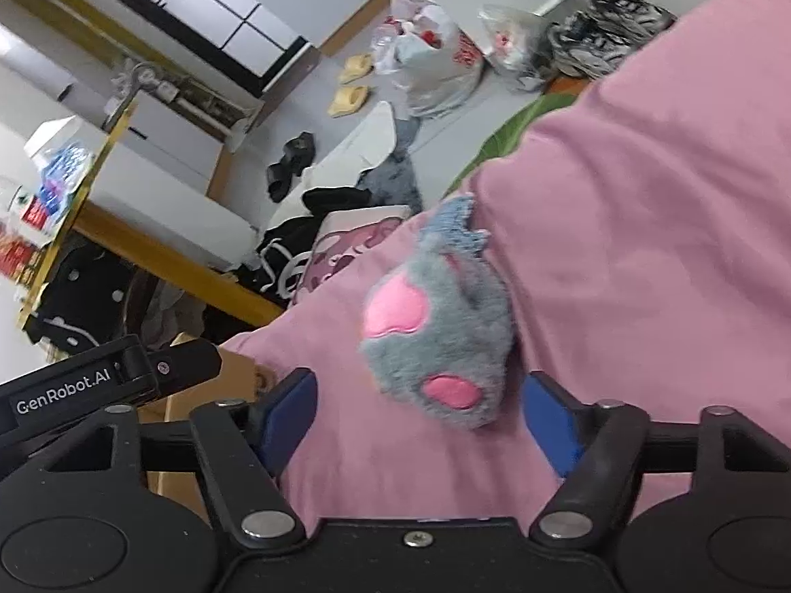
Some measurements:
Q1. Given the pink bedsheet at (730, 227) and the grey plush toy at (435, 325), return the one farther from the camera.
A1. grey plush toy

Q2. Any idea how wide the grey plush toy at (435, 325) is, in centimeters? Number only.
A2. 7.6

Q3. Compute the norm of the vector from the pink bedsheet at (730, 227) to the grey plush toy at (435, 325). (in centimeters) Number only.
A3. 14.1

